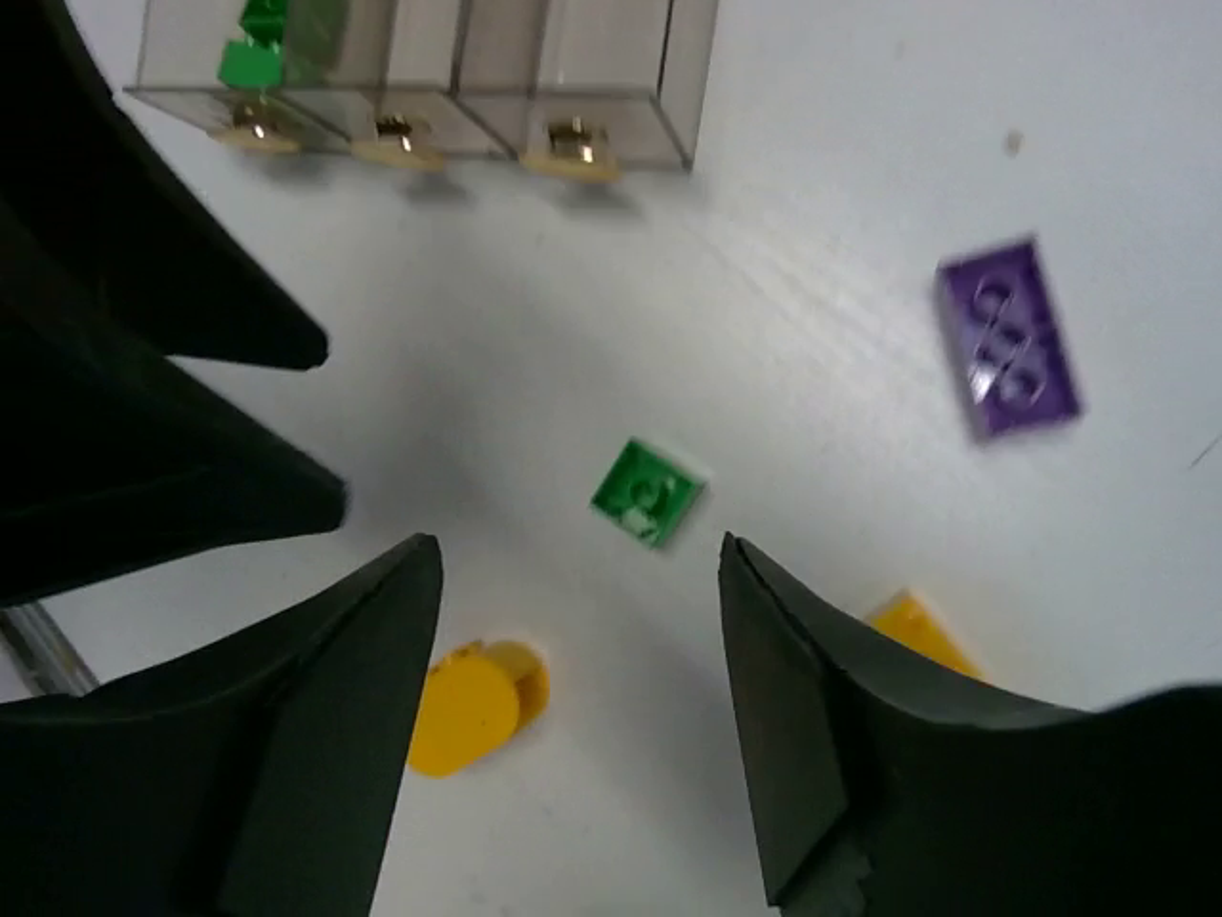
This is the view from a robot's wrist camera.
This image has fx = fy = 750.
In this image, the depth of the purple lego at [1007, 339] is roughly 25.2 centimetres.
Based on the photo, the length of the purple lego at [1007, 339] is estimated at 6.4 centimetres.
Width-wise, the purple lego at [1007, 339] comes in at 3.9 centimetres.
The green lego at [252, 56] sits 33.4 centimetres from the camera.
